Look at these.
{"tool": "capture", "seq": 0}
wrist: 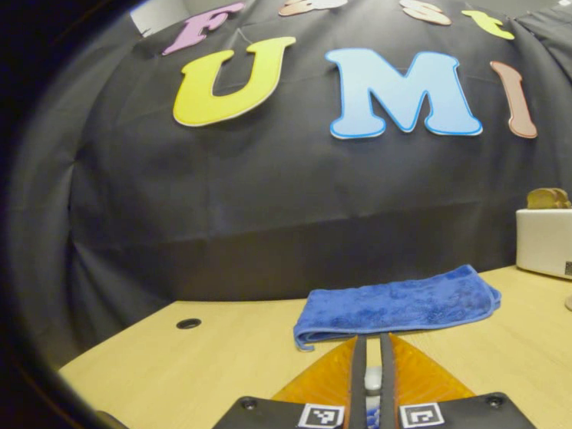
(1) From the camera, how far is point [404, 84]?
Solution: 46.4 centimetres.
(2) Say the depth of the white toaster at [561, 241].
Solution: 23.9 centimetres.
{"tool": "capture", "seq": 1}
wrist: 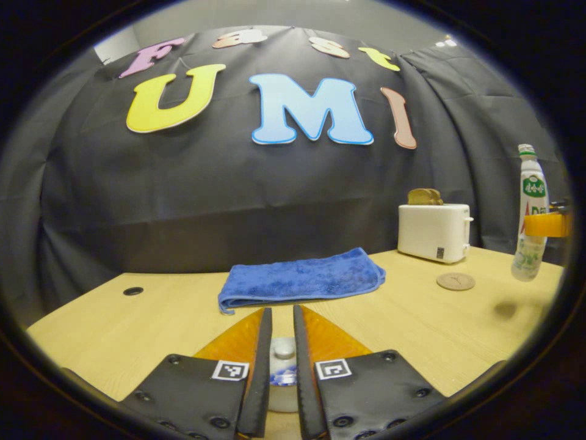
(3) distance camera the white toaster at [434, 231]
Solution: 42.0 centimetres.
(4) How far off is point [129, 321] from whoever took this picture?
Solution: 20.9 centimetres.
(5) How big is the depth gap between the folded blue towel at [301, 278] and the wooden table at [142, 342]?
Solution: 21.0 centimetres.
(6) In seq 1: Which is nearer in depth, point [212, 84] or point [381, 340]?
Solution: Point [381, 340].
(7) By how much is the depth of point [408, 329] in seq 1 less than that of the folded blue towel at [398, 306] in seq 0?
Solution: 12.1 centimetres.
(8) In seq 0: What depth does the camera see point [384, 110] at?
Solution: 47.2 centimetres.
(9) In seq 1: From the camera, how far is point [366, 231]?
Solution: 55.9 centimetres.
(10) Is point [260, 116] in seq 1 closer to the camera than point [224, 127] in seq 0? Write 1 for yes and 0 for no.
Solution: 1
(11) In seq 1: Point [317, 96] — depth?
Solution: 49.7 centimetres.
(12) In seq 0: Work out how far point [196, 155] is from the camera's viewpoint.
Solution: 55.6 centimetres.
